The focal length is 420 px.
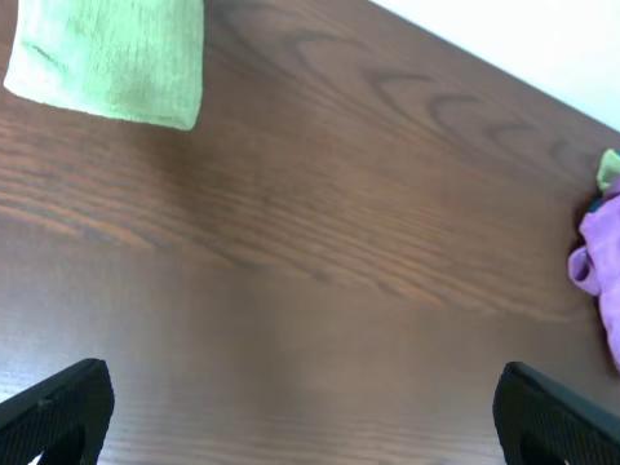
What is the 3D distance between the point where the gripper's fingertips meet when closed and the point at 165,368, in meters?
0.308

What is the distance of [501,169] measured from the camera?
1.935 ft

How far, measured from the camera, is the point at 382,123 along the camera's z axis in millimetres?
503

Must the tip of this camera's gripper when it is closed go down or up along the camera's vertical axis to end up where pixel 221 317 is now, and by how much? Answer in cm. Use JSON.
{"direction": "down", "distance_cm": 4.5}

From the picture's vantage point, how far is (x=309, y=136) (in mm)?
455

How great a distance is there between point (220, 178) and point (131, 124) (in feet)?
0.303

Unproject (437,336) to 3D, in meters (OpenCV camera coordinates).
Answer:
(0.152, 0.125, 0.506)

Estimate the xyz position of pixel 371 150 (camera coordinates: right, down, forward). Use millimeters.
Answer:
(71, -95, 490)

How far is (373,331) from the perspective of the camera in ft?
1.527

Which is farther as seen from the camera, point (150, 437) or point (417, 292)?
point (417, 292)

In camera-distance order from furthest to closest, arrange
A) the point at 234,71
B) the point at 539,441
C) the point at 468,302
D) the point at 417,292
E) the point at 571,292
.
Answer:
the point at 571,292
the point at 468,302
the point at 417,292
the point at 234,71
the point at 539,441

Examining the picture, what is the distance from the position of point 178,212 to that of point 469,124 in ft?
1.328

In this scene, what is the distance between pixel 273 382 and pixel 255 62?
1.068 ft

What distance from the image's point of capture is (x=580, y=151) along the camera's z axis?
680 millimetres

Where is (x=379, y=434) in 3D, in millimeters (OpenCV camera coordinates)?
(75, 219, 455)

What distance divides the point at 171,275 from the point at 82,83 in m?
0.174

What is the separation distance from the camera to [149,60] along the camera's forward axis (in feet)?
1.163

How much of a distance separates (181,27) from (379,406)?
1.407 feet

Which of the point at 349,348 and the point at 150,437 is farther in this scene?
the point at 349,348

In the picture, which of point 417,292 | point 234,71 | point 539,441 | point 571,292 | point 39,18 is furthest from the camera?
point 571,292

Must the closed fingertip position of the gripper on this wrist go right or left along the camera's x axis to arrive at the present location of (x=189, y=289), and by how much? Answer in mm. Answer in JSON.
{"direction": "left", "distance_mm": 107}

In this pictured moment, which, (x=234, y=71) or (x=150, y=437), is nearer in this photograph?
(x=150, y=437)

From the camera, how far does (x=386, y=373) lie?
1.534 feet

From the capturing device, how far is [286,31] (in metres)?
0.456

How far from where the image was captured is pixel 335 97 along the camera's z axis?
0.476m

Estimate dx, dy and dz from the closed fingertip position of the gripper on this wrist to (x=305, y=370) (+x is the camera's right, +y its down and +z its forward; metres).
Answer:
(-0.001, 0.105, 0.328)
